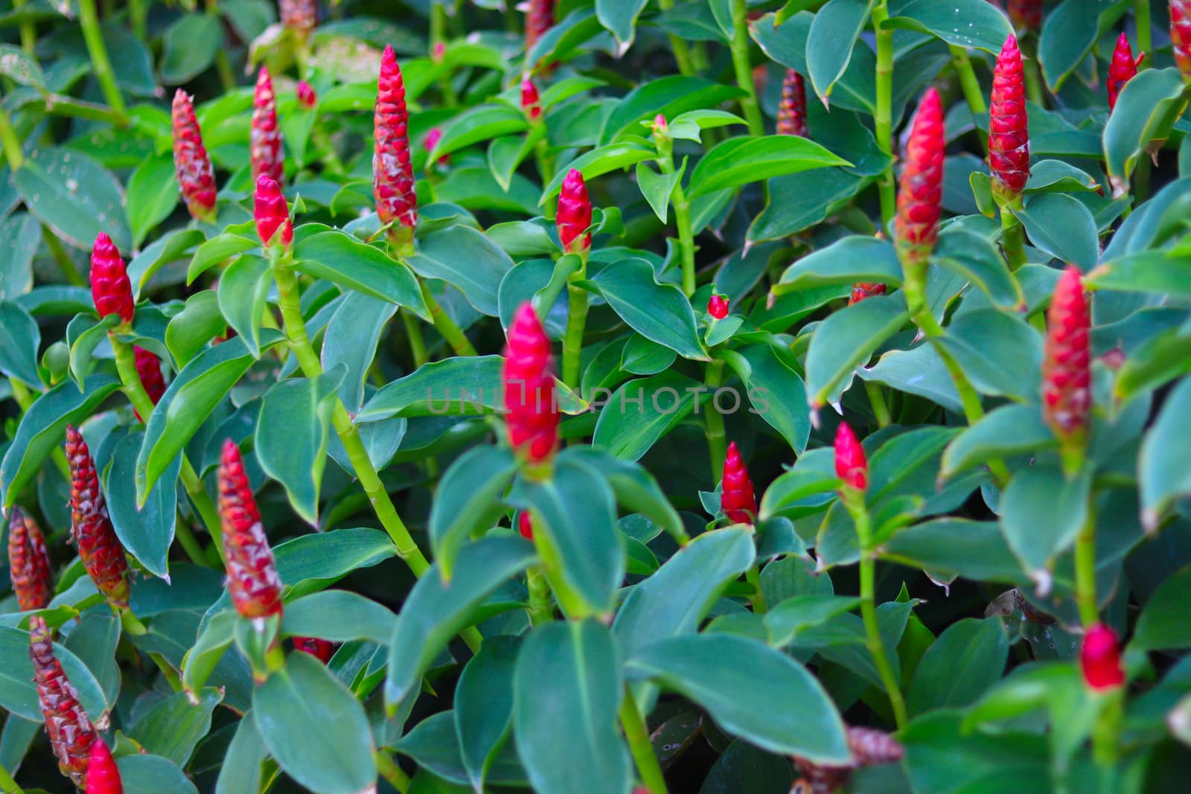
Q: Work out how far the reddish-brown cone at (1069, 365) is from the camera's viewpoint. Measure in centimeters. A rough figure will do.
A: 75 centimeters
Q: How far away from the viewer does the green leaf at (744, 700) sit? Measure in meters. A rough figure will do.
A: 0.79 meters
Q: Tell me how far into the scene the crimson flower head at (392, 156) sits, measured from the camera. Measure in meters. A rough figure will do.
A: 1.04 meters
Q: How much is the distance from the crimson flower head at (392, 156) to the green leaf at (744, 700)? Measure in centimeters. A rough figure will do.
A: 46 centimeters
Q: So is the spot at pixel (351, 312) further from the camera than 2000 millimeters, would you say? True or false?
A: False
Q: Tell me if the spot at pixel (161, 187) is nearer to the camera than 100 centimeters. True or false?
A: False
